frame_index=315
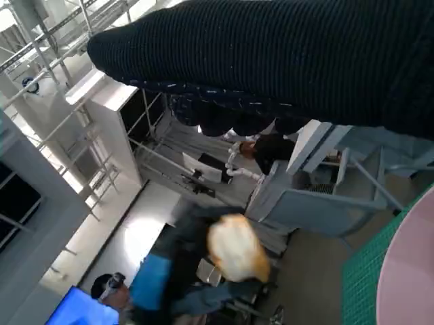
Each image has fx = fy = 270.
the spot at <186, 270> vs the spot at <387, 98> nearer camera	The spot at <387, 98>.
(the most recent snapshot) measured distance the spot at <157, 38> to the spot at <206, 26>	0.014 metres.
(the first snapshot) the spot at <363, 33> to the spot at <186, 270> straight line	0.240 metres.
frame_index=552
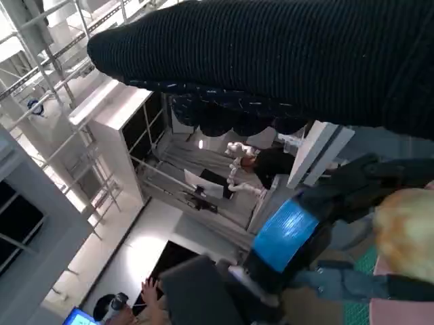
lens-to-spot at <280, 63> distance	0.064 metres.
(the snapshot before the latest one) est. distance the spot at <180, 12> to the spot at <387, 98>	0.058 metres.
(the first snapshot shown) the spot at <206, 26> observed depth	0.072 metres.
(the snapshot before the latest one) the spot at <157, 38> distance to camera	0.076 metres.
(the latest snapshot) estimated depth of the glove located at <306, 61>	0.062 metres.
